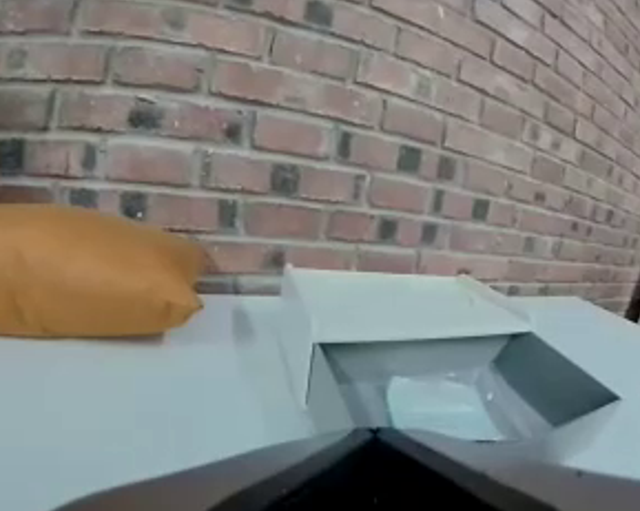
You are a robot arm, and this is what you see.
**Question:** Give me the depth of the spot at pixel column 634, row 60. [m]
**Answer:** around 0.626 meters

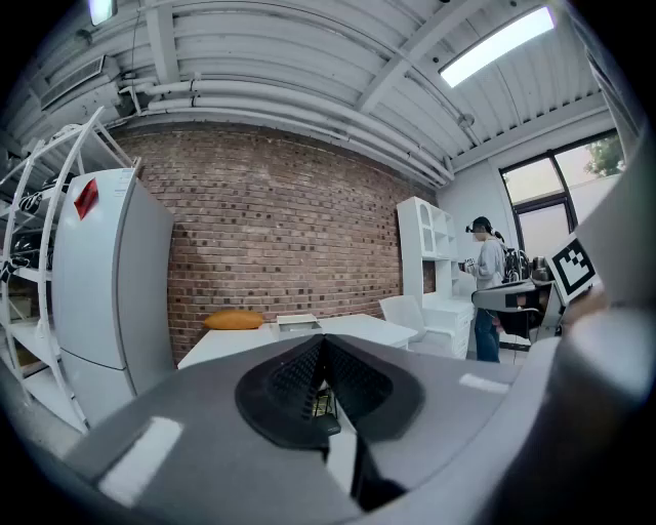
**Question:** Give me the depth of the spot at pixel column 329, row 286. [m]
**Answer:** around 1.323 meters

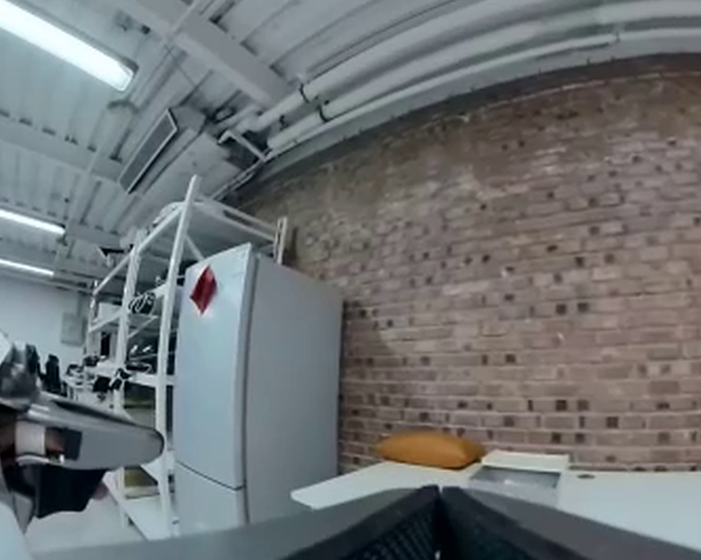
**Question:** Give me the depth of the spot at pixel column 302, row 409. [m]
**Answer:** around 1.257 meters

